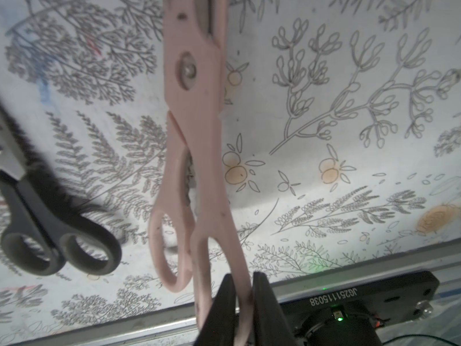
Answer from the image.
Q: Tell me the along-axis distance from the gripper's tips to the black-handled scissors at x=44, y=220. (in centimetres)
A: 1.5 centimetres.
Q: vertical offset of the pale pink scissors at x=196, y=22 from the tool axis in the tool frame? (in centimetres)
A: Up by 10.2 centimetres.
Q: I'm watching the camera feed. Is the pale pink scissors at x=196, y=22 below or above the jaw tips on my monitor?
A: Above.
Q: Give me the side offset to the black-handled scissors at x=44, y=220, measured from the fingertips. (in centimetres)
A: Left by 10.4 centimetres.
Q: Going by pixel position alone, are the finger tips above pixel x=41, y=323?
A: Yes.
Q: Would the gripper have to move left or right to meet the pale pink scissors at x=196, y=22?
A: Left.
